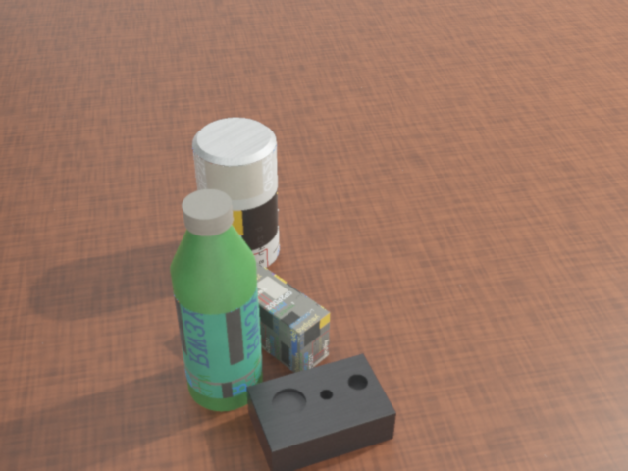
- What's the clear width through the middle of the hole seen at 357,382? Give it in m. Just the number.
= 0.014
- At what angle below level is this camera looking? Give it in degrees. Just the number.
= 40
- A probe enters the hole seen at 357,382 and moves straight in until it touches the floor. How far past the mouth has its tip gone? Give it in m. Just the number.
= 0.008
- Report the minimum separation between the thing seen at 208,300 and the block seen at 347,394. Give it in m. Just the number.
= 0.007
